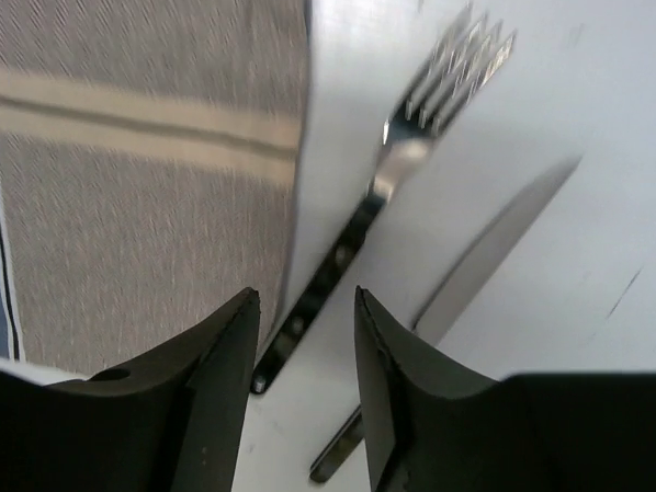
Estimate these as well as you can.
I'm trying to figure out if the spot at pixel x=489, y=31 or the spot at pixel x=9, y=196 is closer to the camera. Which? spot at pixel x=489, y=31
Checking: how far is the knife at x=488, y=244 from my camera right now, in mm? 206
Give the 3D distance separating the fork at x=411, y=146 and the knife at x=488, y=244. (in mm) 61
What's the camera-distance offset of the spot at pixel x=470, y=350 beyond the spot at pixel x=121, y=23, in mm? 57
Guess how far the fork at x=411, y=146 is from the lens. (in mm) 189
